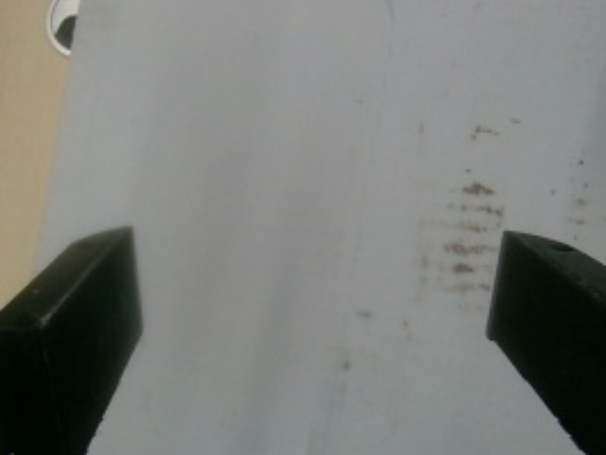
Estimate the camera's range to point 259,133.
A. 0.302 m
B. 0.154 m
A. 0.302 m
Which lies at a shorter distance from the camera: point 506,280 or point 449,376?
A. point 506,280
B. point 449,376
A. point 506,280
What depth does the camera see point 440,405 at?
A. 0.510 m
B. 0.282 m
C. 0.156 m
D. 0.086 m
B. 0.282 m
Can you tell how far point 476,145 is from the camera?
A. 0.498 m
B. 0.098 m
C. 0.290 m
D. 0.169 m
C. 0.290 m
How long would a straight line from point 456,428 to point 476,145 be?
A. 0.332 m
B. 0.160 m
B. 0.160 m
